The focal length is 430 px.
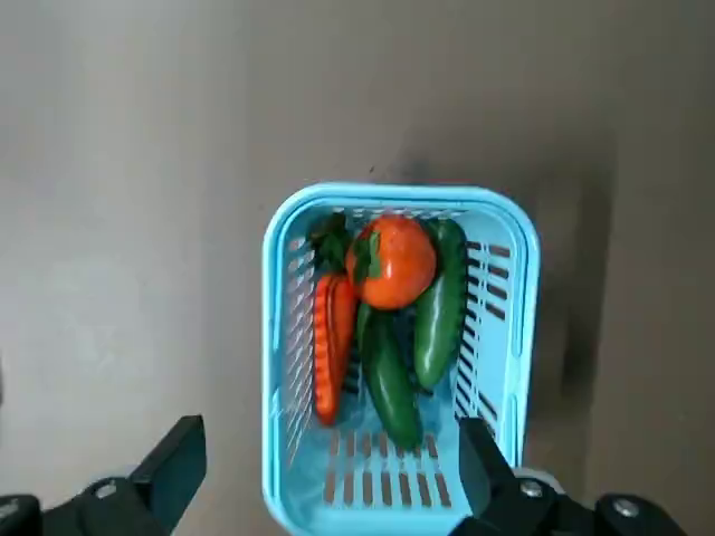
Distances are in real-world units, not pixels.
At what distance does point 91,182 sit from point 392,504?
431mm

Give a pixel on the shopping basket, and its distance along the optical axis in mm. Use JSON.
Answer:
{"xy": [514, 335], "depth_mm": 327}

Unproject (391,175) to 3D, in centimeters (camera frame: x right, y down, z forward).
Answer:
(3.4, -9.7, 44.6)

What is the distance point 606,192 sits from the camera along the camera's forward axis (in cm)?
44.9

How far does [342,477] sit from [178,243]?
28.7cm

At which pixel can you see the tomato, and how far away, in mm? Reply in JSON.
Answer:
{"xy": [393, 261], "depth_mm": 376}

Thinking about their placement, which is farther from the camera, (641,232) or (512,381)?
(641,232)

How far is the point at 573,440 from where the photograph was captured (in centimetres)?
48.9

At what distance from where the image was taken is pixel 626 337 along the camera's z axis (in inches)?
18.57

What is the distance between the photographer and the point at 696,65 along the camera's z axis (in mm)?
431

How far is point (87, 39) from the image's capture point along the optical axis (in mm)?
428

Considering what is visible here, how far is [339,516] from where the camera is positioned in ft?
1.144

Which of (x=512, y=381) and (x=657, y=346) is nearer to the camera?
(x=512, y=381)

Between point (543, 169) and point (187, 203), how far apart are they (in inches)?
14.65

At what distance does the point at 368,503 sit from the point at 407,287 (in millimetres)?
187

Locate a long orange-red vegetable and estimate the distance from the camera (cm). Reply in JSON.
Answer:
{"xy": [332, 335], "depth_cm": 42.8}

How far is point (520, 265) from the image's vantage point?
318 millimetres

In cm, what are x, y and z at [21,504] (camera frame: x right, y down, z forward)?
(-7.2, 5.0, 9.2)

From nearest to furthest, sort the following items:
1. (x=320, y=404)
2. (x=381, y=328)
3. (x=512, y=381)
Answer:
1. (x=512, y=381)
2. (x=381, y=328)
3. (x=320, y=404)

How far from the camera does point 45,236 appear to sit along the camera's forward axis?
1.495 feet
